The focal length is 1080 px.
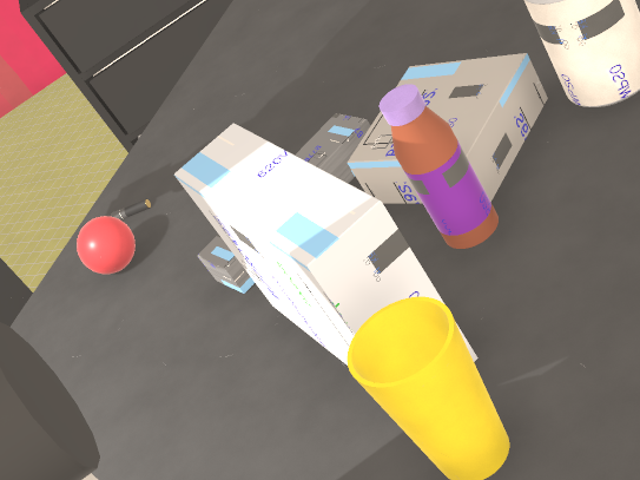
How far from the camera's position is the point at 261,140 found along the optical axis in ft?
2.561

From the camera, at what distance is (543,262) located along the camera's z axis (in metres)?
0.778

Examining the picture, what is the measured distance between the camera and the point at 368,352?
649mm

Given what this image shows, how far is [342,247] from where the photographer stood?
25.69 inches

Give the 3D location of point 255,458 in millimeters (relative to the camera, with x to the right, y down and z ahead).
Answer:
(-47, 158, 776)

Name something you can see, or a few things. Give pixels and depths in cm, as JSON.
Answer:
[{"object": "ball", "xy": [105, 244], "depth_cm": 102.2}, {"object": "box", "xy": [475, 112], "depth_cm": 86.3}]

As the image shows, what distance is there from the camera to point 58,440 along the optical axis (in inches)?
23.05

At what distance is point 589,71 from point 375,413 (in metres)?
0.317

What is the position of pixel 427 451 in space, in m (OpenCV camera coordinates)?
(0.065, 0.127, 0.652)

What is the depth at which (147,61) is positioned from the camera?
7.205ft

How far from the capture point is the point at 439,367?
599 millimetres

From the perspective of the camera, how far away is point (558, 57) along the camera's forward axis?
85.5 cm

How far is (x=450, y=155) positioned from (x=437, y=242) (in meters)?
0.093

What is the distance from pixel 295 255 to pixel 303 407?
17.4cm
